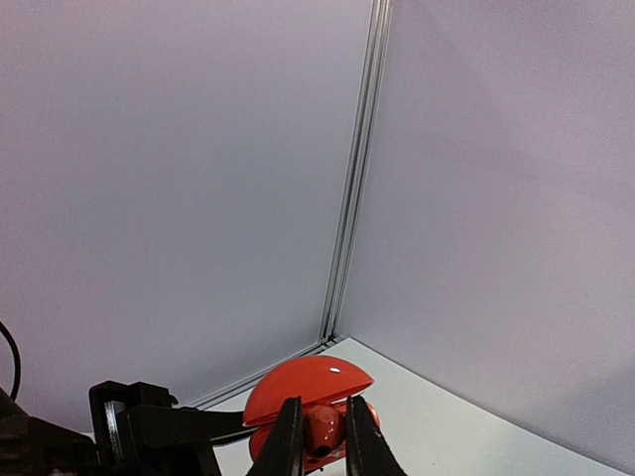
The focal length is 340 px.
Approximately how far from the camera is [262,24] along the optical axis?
468 mm

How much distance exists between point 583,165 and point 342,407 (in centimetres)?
58.0

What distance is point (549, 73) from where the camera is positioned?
1.461 ft

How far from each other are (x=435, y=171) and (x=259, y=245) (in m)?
0.37

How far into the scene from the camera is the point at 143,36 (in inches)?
13.53

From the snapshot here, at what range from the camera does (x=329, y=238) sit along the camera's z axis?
0.78 metres

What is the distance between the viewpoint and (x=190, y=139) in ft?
1.49

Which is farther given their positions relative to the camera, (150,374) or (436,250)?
(436,250)

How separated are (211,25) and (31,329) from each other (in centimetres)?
49.8

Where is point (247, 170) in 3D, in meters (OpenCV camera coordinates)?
(-0.119, -0.111, 0.549)

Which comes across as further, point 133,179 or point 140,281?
point 140,281

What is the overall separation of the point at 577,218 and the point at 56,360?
33.57 inches

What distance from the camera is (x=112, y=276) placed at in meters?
0.42

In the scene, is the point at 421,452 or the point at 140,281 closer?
the point at 140,281

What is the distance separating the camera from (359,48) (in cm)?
65.3

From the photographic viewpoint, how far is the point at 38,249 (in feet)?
1.06

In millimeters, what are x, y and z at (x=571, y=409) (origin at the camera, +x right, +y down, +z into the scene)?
(495, 337, 474)

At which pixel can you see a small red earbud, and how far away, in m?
[319,428], 0.084 m
